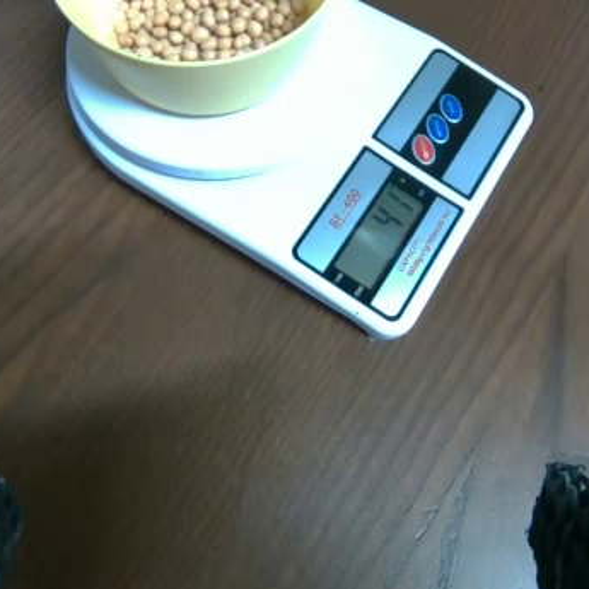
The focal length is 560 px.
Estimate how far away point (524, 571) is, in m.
0.218
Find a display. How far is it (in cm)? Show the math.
Position in the image: (396, 212)
Endpoints: (362, 224), (399, 248)
Span in the image = √((399 - 362)² + (248 - 224)²) = 44 px
Physical span ≈ 2.0 cm
Depth = focal length · physical span / span in the image = 560 · 2.0 / 44 = 25.5 cm
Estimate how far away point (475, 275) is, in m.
0.262
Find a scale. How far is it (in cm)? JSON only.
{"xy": [338, 178], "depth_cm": 25.4}
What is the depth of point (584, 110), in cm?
29.8
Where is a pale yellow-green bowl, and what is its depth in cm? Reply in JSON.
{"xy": [195, 87], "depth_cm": 21.6}
